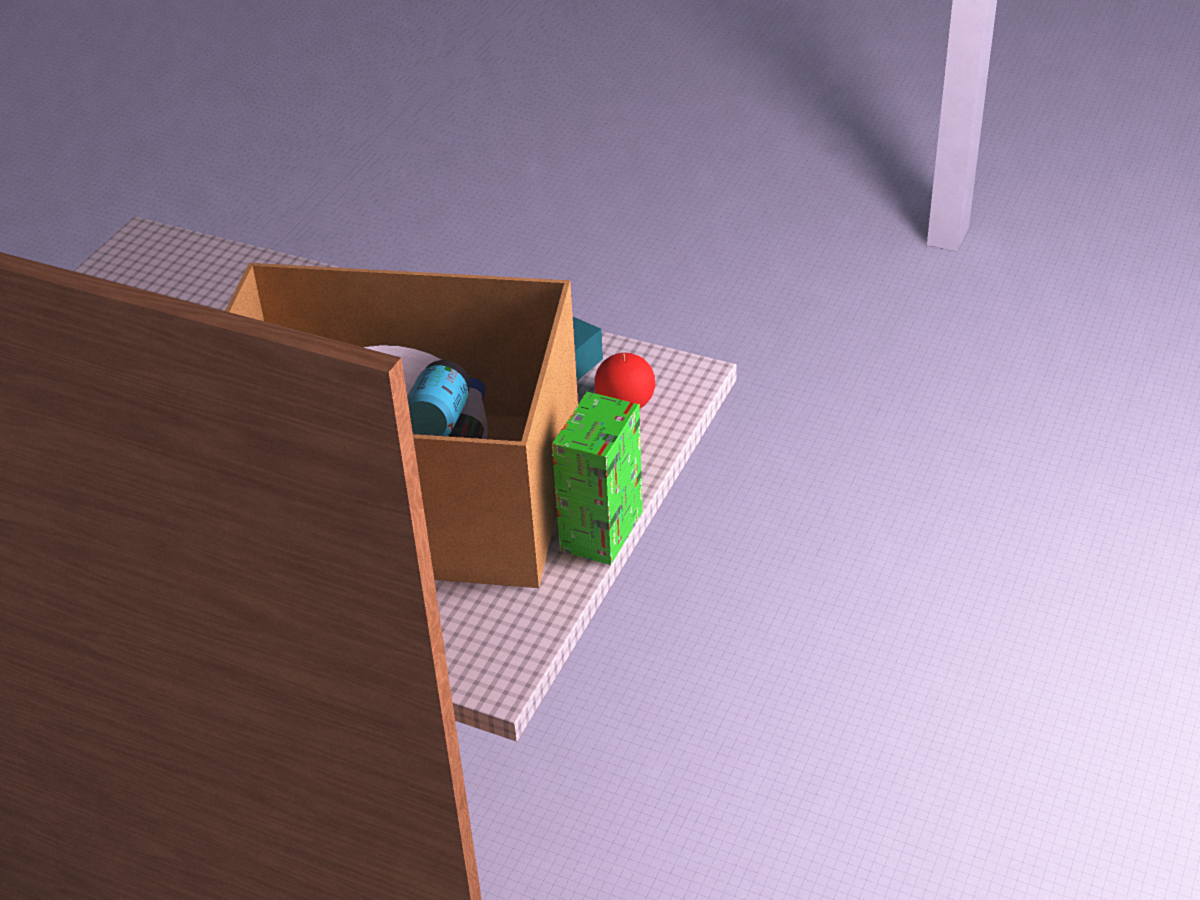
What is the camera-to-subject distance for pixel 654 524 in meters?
3.030

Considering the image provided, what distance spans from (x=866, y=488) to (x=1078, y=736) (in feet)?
2.056

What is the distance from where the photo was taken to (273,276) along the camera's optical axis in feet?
6.929

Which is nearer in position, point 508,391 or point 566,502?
point 566,502

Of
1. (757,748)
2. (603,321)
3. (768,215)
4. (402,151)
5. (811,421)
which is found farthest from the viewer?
(402,151)

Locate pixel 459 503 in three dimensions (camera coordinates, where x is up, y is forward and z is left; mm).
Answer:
(-59, 1910, 156)

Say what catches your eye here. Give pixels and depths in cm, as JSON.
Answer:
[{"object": "jar", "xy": [438, 398], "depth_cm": 192.5}]

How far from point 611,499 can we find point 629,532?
10.5 cm

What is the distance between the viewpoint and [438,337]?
2.139 m

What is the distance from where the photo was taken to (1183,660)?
9.021 feet

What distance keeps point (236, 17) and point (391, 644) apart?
3311mm

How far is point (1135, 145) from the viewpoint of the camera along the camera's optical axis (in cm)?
388.4

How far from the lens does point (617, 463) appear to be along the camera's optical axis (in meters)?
1.935

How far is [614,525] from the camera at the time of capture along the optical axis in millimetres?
1980

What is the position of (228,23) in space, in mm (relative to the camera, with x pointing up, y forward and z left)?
(1115, 4492, 971)

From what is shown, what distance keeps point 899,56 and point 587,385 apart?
7.506 feet

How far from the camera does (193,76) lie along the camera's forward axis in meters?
4.289

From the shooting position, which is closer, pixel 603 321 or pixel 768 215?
pixel 603 321
